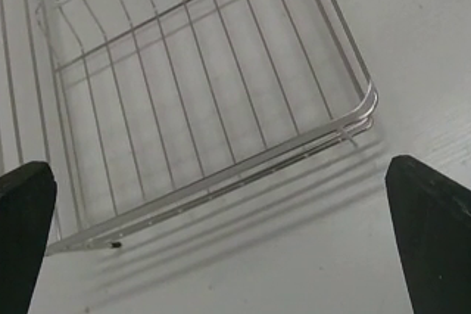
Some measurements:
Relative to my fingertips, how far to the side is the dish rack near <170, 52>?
63 mm to the left.

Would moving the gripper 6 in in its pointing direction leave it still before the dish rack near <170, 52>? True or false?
true

